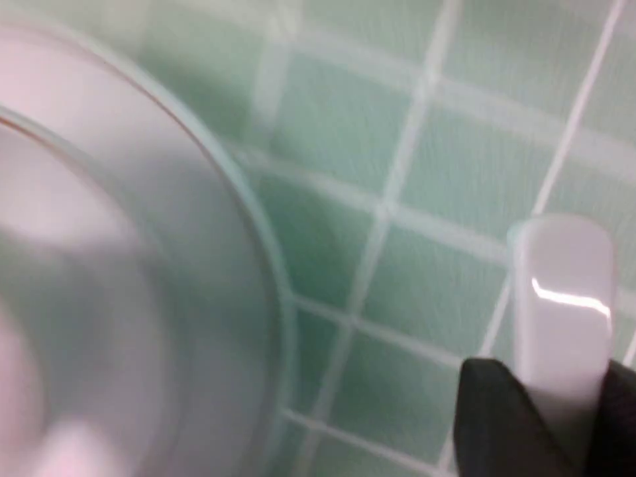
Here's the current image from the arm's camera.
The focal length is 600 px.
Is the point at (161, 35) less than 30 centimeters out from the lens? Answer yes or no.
Yes
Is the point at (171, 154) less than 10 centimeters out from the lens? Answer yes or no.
No
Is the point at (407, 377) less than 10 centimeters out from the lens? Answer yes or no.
No
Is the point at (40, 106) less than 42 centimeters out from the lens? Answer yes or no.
Yes
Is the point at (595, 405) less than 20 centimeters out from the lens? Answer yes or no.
Yes
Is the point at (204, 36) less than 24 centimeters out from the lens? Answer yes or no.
Yes
